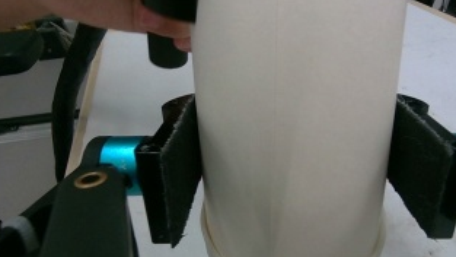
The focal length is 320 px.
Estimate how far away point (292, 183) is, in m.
0.079
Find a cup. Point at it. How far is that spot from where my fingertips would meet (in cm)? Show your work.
Where the fingertips would meet: pixel (291, 152), depth ~ 11.2 cm
Cup: pixel (289, 105), depth ~ 7.3 cm
Ahead = object depth - fingertip depth = 7.3 - 11.2 = -3.9 cm
Right of the fingertips ~ -0.4 cm
Down from the fingertips ~ -1.3 cm
Straight-line distance = sqrt(ahead**2 + right**2 + down**2) = sqrt((-3.9)**2 + (-0.4)**2 + (-1.3)**2) = 4.1 cm
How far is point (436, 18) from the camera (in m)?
0.503
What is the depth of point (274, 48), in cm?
6.9
